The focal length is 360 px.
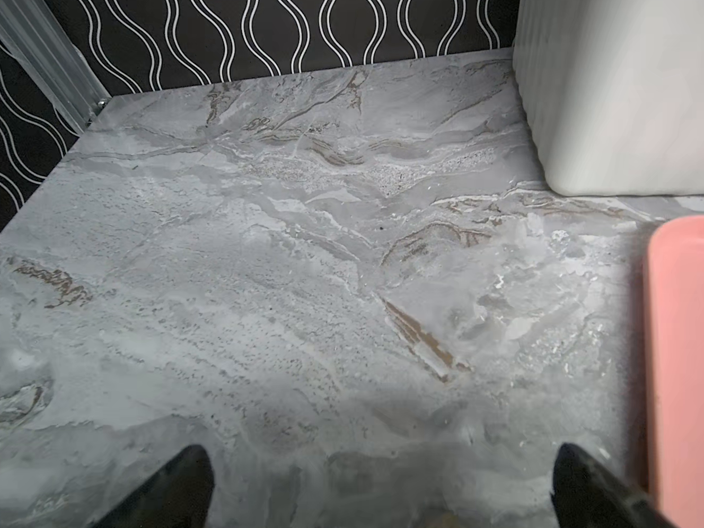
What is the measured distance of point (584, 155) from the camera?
184 millimetres

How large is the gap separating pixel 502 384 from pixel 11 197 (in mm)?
395

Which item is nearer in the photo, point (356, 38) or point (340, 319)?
point (340, 319)

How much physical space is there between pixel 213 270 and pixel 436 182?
152 mm

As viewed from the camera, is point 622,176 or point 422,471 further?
point 622,176

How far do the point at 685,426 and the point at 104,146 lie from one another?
1.432ft

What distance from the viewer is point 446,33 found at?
1.220ft

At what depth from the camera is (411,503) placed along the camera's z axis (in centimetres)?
12.9

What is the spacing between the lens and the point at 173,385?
0.583 ft

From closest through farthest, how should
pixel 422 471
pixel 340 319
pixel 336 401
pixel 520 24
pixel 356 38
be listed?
pixel 422 471, pixel 336 401, pixel 340 319, pixel 520 24, pixel 356 38

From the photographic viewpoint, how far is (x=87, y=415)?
0.577ft

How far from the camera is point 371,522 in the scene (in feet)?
0.421

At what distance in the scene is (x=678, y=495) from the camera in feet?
0.370

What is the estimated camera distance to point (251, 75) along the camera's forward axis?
16.02 inches

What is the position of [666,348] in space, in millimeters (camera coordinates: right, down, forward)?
(138, 34, 143)

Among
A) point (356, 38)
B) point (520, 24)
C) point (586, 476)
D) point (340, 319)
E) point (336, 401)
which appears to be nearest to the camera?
point (586, 476)

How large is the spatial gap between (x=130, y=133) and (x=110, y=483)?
0.966 feet

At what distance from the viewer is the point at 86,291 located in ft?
0.748

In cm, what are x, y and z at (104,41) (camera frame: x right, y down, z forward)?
(-25.3, -21.5, 39.5)

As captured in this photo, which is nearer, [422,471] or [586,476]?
[586,476]

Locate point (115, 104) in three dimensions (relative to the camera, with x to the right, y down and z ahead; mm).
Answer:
(-244, -156, 399)

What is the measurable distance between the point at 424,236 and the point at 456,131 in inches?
4.34

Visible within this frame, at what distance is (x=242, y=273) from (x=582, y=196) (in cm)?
21.2
